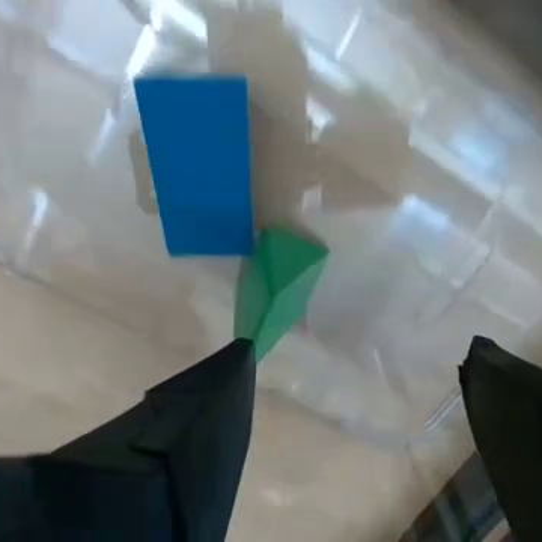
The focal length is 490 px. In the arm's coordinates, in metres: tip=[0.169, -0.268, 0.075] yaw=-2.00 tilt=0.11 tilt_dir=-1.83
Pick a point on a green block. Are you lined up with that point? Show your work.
Green block: at (276, 286)
Going straight down, the gripper lands at: (324, 256)
Gap right in the picture ≈ -0.018 m
Gap up in the picture ≈ -0.002 m
Picture right, in the arm's axes = (cos(yaw), sin(yaw)) = (cos(-2.00), sin(-2.00)) = (-0.416, -0.909)
Picture up, in the arm's axes = (-sin(yaw), cos(yaw)) = (0.909, -0.416)
Move = gap right · picture right + gap up · picture up = -0.018 · (-0.416, -0.909) + (-0.002) · (0.909, -0.416) = (0.006, 0.017) m
Target = tip + move = (0.169, -0.268) + (0.006, 0.017) = (0.175, -0.251) m
Length of the move = √(0.006² + 0.017²) = 0.018 m
Lined up (within 0.02 m)? 0.018 < 0.02, so yes
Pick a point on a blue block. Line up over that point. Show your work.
Blue block: at (196, 163)
Going straight down, the gripper lands at: (324, 256)
Gap right in the picture ≈ -0.042 m
Gap up in the picture ≈ 0.036 m
Picture right, in the arm's axes = (cos(yaw), sin(yaw)) = (cos(-2.00), sin(-2.00)) = (-0.416, -0.909)
Picture up, in the arm's axes = (-sin(yaw), cos(yaw)) = (0.909, -0.416)
Move = gap right · picture right + gap up · picture up = -0.042 · (-0.416, -0.909) + 0.036 · (0.909, -0.416) = (0.050, 0.023) m
Target = tip + move = (0.169, -0.268) + (0.050, 0.023) = (0.219, -0.245) m
Length of the move = √(0.050² + 0.023²) = 0.055 m
Lined up before moving (within 0.02 m)? 0.055 ≥ 0.02, so no
